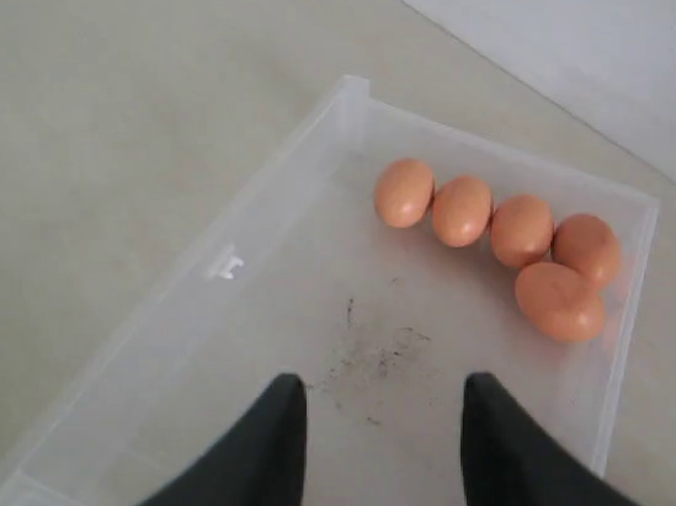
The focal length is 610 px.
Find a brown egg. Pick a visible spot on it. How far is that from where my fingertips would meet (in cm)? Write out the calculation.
Where the fingertips would meet: pixel (389, 414), depth ≈ 12.0 cm
Brown egg: pixel (557, 298), depth ≈ 36.9 cm
Forward = object depth − fingertip depth = 36.9 − 12.0 = 24.9 cm
Right of the fingertips ≈ 10.0 cm
Down from the fingertips ≈ -0.4 cm
Total distance = √(forward² + right² + down²) = √(24.9² + 10.0² + (-0.4)²) = 26.8 cm
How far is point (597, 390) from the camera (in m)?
0.377
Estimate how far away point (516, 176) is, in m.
0.429
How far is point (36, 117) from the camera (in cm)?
51.2
